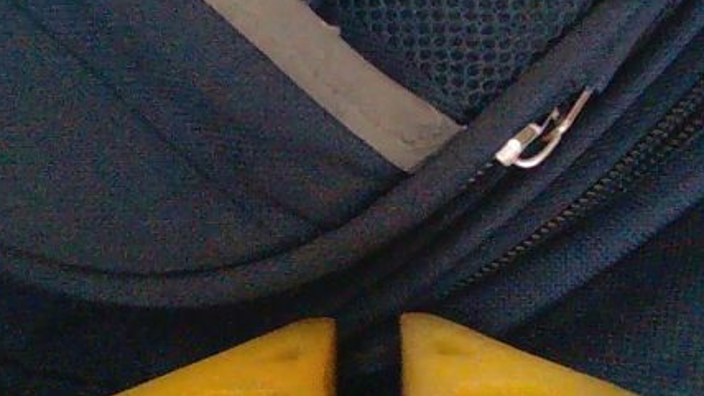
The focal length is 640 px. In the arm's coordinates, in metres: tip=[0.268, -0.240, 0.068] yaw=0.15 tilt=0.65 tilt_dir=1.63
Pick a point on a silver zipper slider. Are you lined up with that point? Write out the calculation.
Silver zipper slider: pixel (556, 125)
Spot straight below the gripper: (367, 347)
Error right in the image: about 0.025 m
Error up in the image: about 0.031 m
Image right, in the arm's axes = (cos(yaw), sin(yaw)) = (cos(0.15), sin(0.15)) = (0.989, 0.149)
Image up, in the arm's axes = (-sin(yaw), cos(yaw)) = (-0.149, 0.989)
Move = error right * image right + error up * image up = 0.025 * (0.989, 0.149) + 0.031 * (-0.149, 0.989) = (0.020, 0.034) m
New position = tip + move = (0.268, -0.240) + (0.020, 0.034) = (0.288, -0.206) m
Distance to move = sqrt(0.020^2 + 0.034^2) = 0.039 m
Lined up (within 0.02 m)? 0.039 >= 0.02, so no
